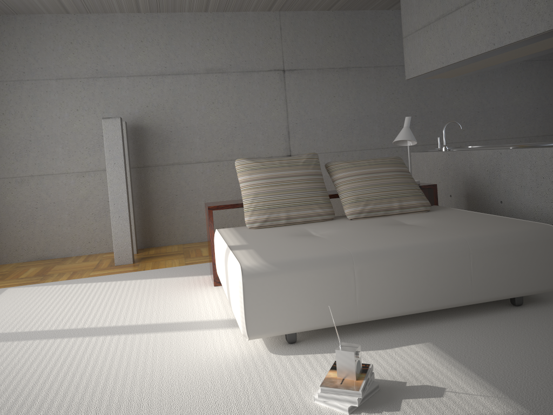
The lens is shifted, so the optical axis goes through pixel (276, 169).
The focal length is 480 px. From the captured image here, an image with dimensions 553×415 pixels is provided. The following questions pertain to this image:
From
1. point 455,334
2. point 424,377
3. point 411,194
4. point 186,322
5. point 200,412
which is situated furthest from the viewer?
point 411,194

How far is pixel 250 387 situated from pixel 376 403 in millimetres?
621

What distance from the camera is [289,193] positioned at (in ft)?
13.4

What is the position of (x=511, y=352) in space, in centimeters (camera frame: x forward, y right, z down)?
(251, 123, 96)

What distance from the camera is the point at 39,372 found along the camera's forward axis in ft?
8.91

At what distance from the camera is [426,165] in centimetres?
590

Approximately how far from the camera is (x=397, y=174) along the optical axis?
4343 millimetres

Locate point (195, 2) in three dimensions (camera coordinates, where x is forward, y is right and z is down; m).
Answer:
(6.13, -1.04, -2.14)

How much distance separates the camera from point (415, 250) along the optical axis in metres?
2.93

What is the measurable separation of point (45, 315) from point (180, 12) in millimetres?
4287

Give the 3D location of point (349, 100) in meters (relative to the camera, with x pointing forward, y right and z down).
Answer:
(7.02, 1.07, -1.02)

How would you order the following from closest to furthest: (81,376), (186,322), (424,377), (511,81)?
(424,377), (81,376), (186,322), (511,81)

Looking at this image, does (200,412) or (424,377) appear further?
(424,377)

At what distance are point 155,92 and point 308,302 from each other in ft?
14.7

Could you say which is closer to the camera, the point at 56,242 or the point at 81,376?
the point at 81,376

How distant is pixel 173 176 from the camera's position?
6498mm

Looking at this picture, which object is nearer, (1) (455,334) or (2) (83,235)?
(1) (455,334)

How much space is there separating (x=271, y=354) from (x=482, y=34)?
3699 millimetres

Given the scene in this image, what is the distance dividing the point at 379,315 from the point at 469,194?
2734mm

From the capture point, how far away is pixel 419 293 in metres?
2.92

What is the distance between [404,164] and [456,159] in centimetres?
105

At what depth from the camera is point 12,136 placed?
606 centimetres

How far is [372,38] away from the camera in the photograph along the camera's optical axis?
279 inches
